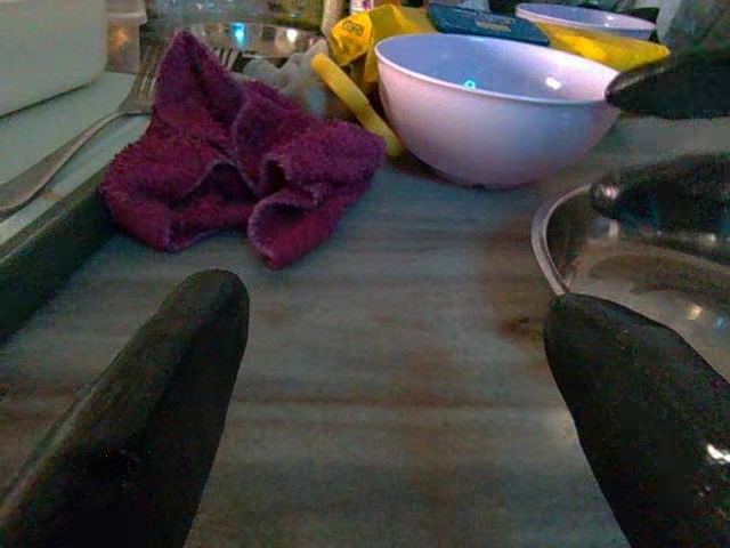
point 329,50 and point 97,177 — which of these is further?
point 329,50

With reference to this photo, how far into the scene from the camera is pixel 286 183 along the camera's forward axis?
209mm

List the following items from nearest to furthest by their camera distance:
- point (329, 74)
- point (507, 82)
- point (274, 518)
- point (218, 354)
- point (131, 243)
point (218, 354), point (274, 518), point (131, 243), point (329, 74), point (507, 82)

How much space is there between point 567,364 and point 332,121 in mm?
172

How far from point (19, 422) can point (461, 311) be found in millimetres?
148

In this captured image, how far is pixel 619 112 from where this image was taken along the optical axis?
8.90 inches

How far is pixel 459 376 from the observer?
0.156 metres

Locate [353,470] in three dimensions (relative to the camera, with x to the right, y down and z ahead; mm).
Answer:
(-5, 55, 127)

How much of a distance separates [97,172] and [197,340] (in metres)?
0.169

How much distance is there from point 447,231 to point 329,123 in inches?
3.08

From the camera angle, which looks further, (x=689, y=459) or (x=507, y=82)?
(x=507, y=82)

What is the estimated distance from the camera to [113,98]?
0.273 meters

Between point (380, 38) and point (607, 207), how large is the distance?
22.0cm

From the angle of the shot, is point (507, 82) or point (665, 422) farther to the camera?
point (507, 82)

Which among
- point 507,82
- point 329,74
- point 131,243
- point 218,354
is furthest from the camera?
point 507,82

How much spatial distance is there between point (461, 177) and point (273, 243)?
0.384ft

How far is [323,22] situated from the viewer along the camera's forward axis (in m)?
0.547

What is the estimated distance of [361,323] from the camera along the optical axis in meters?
0.172

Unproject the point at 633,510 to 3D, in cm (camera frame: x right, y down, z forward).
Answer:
(4.0, 3.7, 7.0)

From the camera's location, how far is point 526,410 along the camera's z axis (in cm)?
14.7

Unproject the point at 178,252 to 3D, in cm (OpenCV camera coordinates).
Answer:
(-8.2, -0.8, 19.7)

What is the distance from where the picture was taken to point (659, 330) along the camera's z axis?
7.6cm

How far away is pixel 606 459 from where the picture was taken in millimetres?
77
